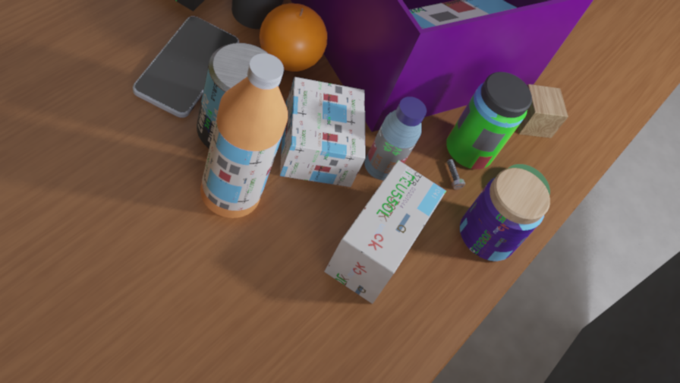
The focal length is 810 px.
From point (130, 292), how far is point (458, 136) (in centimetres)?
41.6

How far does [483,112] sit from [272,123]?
0.907ft

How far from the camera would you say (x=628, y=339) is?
138.0 cm

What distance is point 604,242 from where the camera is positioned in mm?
2052

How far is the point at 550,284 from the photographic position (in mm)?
1934

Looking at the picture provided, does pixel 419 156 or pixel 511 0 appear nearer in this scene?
pixel 419 156

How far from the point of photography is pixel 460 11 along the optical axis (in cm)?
101.5

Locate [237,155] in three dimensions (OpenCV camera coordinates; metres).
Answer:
(-0.096, -0.034, 0.760)

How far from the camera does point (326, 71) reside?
1001 millimetres

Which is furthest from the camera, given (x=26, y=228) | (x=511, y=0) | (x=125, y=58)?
(x=511, y=0)

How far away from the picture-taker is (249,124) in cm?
72.9

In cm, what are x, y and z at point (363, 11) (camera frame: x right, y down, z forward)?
(2.6, -20.4, 91.2)

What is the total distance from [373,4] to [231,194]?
26.6 centimetres

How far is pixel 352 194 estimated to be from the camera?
0.91 metres

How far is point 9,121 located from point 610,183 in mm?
1707

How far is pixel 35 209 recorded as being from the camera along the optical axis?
79.7cm

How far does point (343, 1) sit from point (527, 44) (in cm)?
22.7

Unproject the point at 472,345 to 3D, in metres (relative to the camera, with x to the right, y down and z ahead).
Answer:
(0.293, 0.340, 1.786)

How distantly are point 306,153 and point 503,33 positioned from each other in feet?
0.88

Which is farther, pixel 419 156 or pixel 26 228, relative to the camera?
pixel 419 156

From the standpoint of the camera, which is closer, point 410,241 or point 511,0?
point 410,241

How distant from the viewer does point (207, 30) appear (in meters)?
0.97

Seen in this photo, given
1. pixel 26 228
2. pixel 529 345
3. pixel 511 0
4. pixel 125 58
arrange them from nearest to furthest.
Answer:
pixel 26 228 < pixel 125 58 < pixel 511 0 < pixel 529 345
